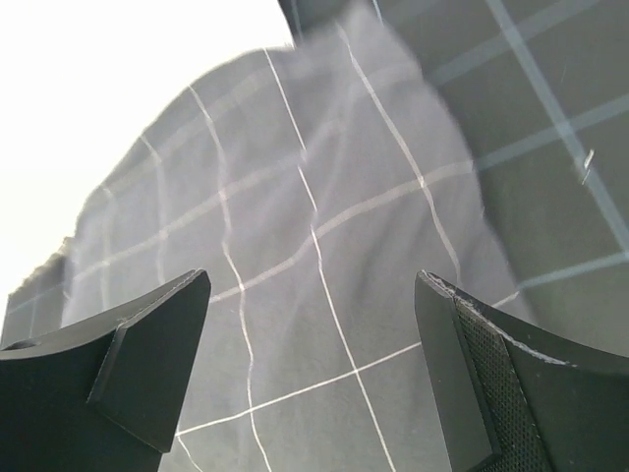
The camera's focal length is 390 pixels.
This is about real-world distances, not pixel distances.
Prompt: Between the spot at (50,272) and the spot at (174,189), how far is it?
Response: Best guess: 0.460 metres.

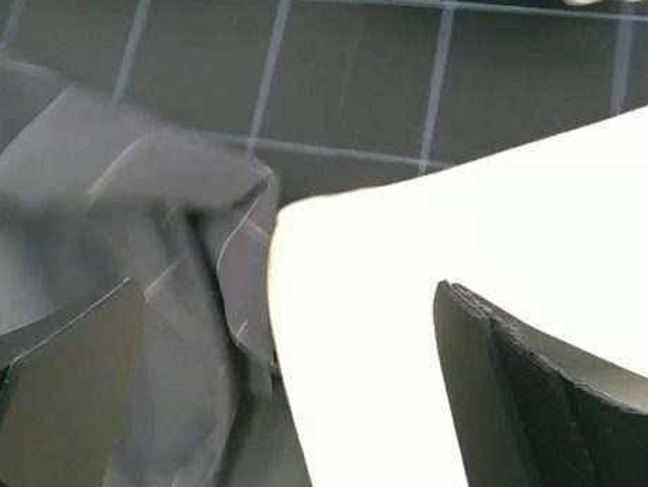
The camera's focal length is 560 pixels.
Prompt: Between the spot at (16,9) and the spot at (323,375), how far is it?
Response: Best guess: 0.365 metres.

